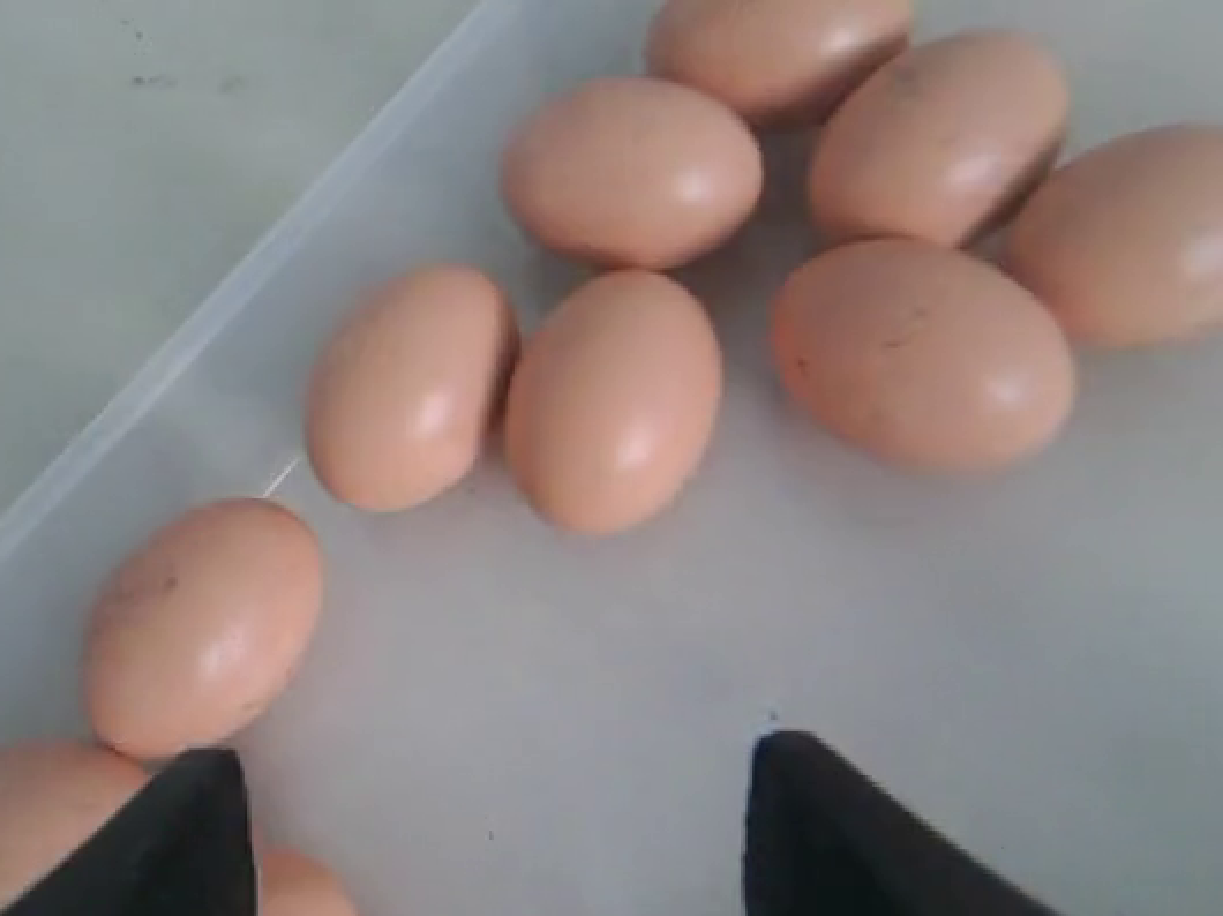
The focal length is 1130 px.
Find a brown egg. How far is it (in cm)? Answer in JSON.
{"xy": [635, 171], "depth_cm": 24.2}
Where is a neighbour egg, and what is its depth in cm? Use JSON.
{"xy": [614, 391], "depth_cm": 22.1}
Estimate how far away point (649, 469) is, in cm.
21.9
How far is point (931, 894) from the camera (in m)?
0.084
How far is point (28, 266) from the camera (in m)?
0.313
